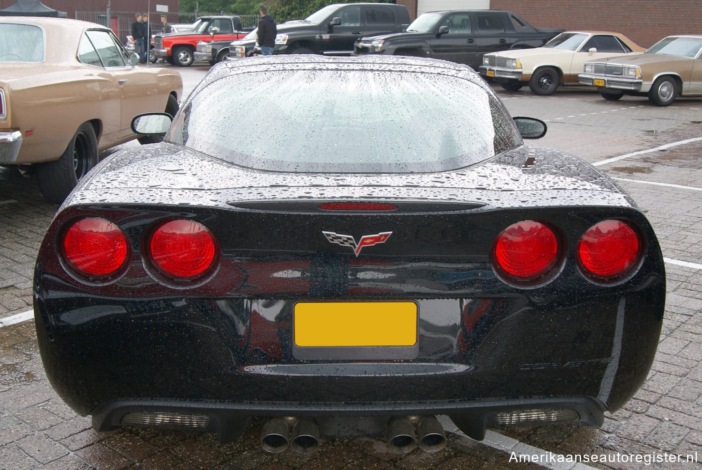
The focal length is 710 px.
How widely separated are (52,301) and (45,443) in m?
0.81

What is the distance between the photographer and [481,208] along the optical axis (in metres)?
2.03

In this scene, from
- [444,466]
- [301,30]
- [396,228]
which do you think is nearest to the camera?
[396,228]

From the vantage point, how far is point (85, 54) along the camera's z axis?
6.71 metres

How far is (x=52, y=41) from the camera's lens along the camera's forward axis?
20.9 feet

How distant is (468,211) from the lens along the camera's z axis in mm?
2020

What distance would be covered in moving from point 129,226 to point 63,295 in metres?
0.29

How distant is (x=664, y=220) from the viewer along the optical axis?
6.18 meters

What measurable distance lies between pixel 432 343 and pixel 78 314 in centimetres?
103

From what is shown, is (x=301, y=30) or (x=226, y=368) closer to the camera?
(x=226, y=368)

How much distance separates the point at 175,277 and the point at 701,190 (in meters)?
6.89

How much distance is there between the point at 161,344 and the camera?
6.72 feet

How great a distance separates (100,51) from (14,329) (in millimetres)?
4212

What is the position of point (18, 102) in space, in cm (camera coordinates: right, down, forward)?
(-240, -96, 515)

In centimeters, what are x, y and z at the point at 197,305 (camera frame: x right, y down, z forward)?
(-44, 20, 203)

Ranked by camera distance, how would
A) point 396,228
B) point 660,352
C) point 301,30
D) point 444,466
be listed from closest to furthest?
point 396,228 → point 444,466 → point 660,352 → point 301,30

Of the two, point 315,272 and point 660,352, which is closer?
point 315,272

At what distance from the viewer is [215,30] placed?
26328 mm

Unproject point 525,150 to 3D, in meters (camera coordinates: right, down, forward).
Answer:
(0.72, -0.35, 2.93)

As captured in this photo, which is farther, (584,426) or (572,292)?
(584,426)

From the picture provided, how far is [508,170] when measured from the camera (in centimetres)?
246

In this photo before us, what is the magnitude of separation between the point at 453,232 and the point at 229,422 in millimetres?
858

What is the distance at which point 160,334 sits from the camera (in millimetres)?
2043
